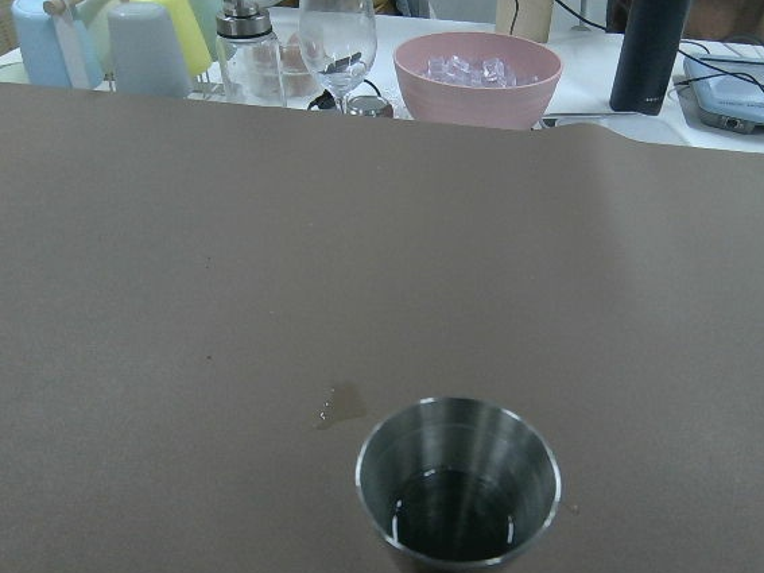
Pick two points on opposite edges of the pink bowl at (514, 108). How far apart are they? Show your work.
Real size: about 17.4 cm
Edges: (396, 71), (556, 86)
Size in the image = sqrt((556 - 396)^2 + (86 - 71)^2) = 161 px
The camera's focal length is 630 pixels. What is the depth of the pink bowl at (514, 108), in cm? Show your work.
Depth = focal length * real size / size in the image = 630 * 17.4 / 161 = 68.1 cm
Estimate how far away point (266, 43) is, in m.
0.607
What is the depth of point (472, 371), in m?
0.332
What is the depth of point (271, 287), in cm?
37.8
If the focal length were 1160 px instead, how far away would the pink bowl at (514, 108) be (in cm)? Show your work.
Depth = focal length * real size / size in the image = 1160 * 17.4 / 161 = 125.4 cm
